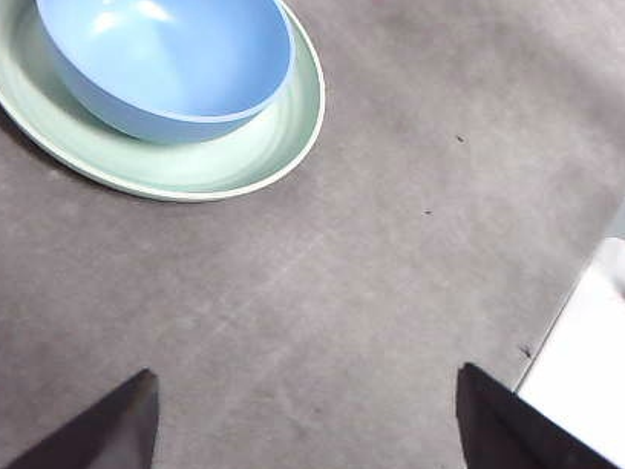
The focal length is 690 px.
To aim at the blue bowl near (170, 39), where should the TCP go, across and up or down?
left 0.088 metres; up 0.025 metres
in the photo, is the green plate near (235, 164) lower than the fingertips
no
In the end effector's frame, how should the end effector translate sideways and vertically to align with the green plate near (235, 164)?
left 0.045 metres; down 0.041 metres
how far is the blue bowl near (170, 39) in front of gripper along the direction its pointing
roughly 0.341 metres
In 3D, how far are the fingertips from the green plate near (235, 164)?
roughly 0.293 metres
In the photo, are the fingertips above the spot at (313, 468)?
yes
